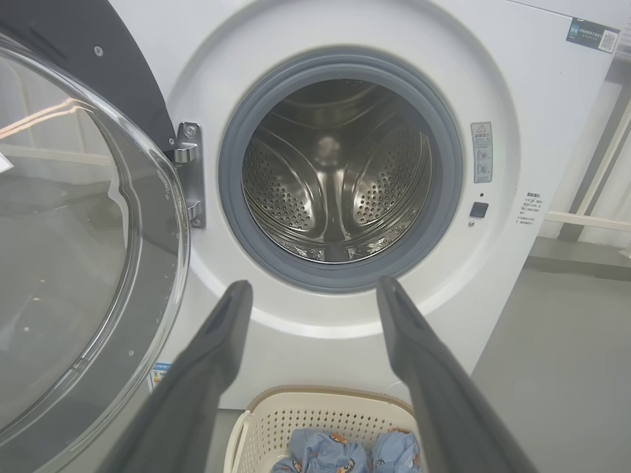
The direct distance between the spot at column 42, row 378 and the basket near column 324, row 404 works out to 40.3 centimeters.
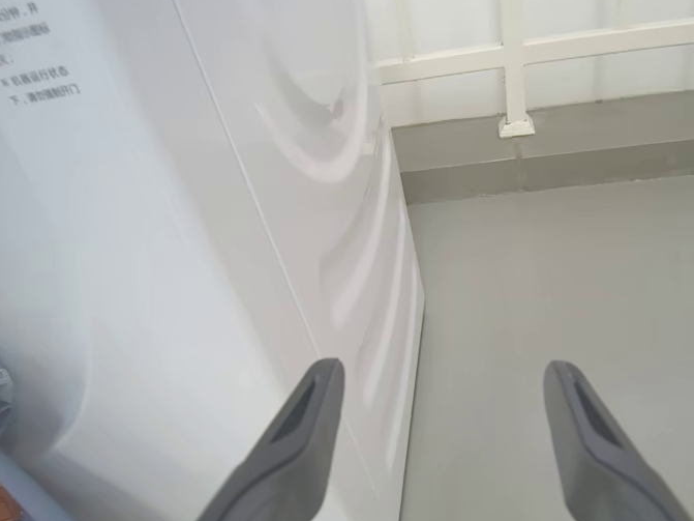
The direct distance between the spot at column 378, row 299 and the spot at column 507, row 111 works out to 77.2 centimeters.
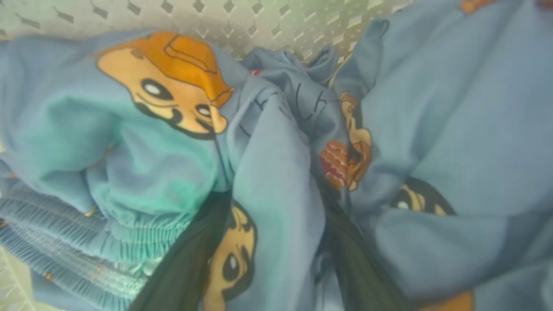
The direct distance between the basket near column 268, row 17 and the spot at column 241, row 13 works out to 1.6 centimeters.
